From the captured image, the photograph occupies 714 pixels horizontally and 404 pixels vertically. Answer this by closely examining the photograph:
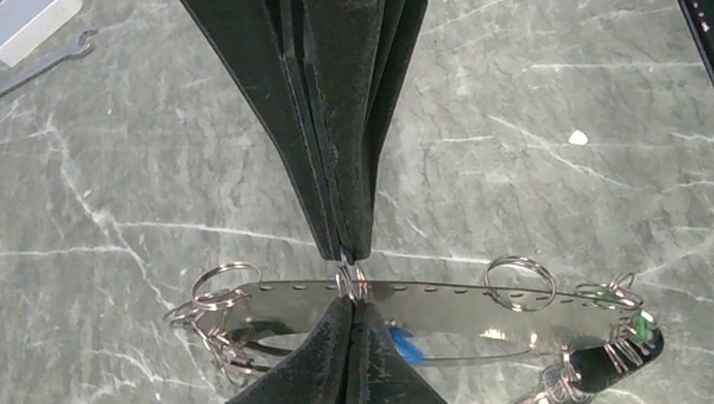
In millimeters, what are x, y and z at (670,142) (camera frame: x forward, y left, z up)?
(311, -165, 31)

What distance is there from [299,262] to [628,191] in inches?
7.83

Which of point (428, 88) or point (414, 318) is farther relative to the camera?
point (428, 88)

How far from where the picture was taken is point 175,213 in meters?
0.450

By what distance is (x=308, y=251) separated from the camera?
0.385 m

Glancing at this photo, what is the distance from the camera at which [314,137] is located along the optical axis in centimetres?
13.9

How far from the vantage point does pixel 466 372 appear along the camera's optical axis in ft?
1.017

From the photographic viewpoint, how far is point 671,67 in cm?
32.7

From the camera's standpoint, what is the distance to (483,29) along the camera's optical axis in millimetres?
393

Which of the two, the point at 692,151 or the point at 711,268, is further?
the point at 692,151

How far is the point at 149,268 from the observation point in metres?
0.440

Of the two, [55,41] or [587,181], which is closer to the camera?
[587,181]

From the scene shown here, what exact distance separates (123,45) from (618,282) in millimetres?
472

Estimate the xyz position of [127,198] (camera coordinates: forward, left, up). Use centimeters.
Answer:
(48.0, 18.0, 0.2)

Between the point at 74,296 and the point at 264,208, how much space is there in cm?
17.4

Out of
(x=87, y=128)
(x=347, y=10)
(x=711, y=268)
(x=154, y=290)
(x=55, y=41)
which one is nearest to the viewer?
(x=347, y=10)

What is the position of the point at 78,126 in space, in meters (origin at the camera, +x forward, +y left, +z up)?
(0.545, 0.245, 0.066)

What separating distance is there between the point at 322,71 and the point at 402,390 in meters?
0.069

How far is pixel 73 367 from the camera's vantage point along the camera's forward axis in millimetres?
436

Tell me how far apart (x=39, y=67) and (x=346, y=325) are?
23.48 inches

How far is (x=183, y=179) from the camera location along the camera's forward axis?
0.461 metres

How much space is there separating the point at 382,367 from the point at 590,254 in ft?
0.790

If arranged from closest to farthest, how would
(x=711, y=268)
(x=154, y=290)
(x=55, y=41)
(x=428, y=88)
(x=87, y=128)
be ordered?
(x=711, y=268) < (x=428, y=88) < (x=154, y=290) < (x=87, y=128) < (x=55, y=41)
